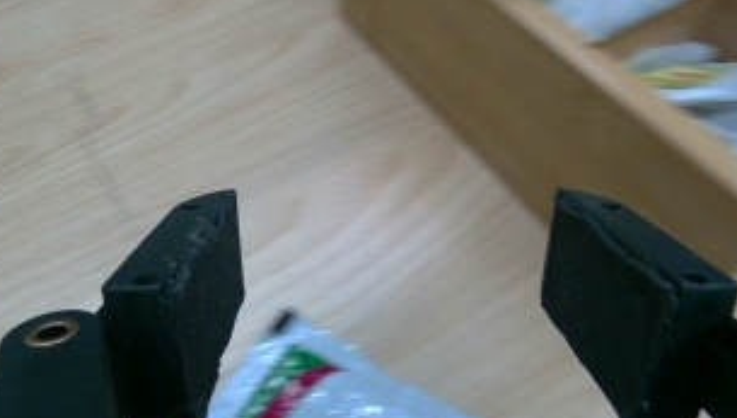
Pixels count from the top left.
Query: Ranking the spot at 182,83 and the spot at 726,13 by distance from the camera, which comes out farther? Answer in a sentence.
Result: Of the spot at 182,83 and the spot at 726,13, the camera is farther from the spot at 182,83.
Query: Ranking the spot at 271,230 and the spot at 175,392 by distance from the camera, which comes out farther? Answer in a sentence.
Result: Of the spot at 271,230 and the spot at 175,392, the camera is farther from the spot at 271,230.
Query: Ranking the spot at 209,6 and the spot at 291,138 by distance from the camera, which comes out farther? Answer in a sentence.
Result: Of the spot at 209,6 and the spot at 291,138, the camera is farther from the spot at 209,6.
